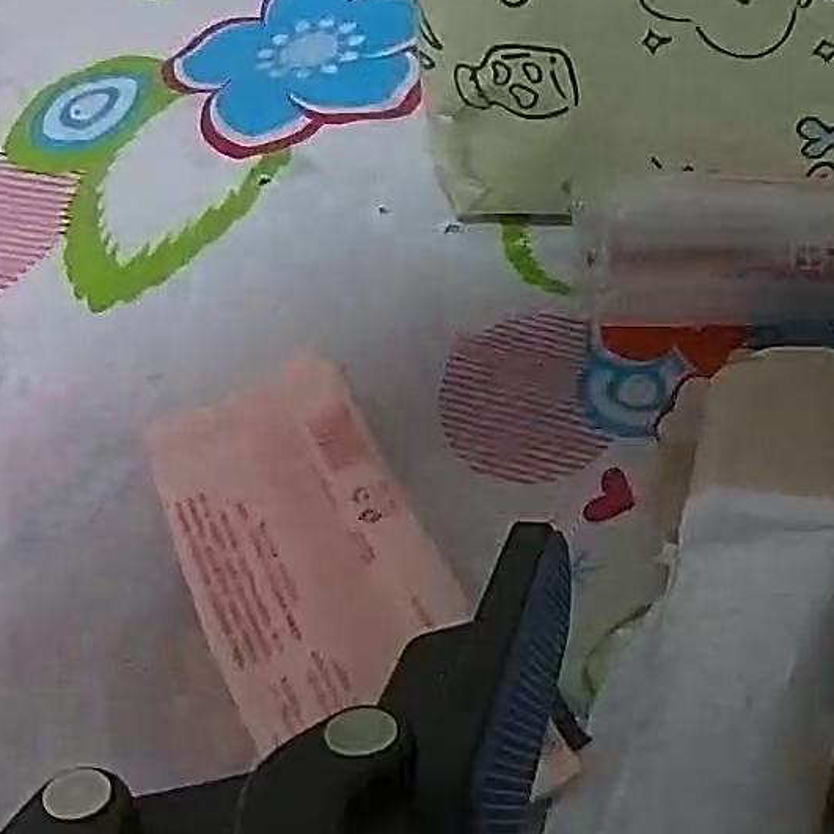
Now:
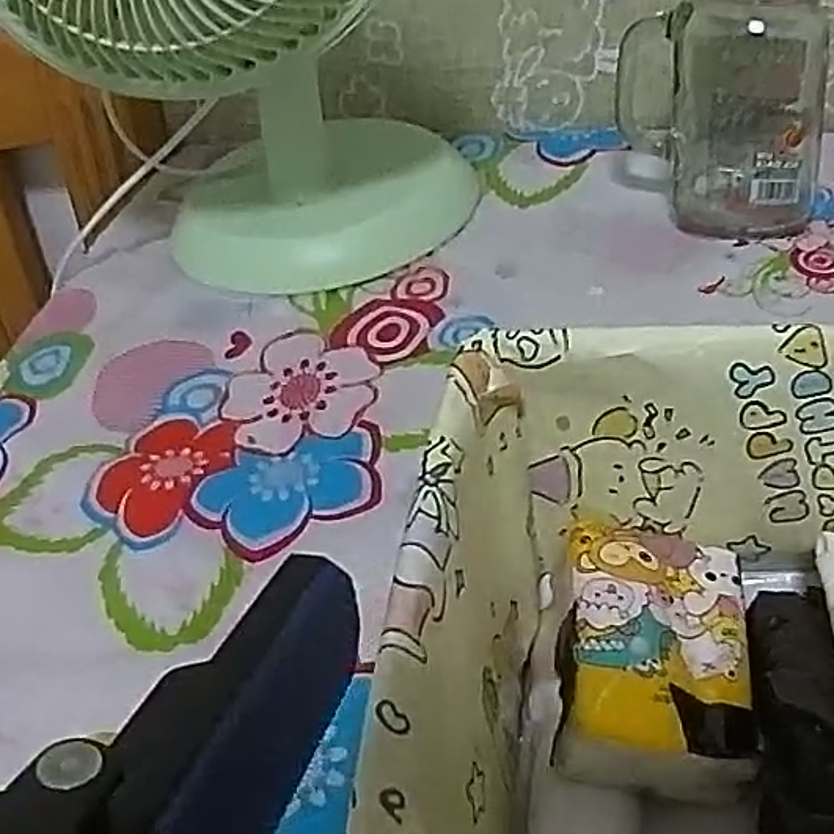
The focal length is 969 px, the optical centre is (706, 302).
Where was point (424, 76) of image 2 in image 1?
out of view
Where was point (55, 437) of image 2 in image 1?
out of view
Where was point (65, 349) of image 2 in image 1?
out of view
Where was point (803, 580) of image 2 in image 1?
out of view
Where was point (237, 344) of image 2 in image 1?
out of view
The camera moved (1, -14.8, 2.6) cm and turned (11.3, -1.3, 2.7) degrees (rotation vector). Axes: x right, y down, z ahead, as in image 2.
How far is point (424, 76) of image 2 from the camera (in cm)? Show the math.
Same point in image 1: out of view, so can't triangulate
Depth ≈ 57.8 cm
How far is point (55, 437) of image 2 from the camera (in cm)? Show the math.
Same point in image 1: out of view, so can't triangulate
Depth ≈ 34.0 cm
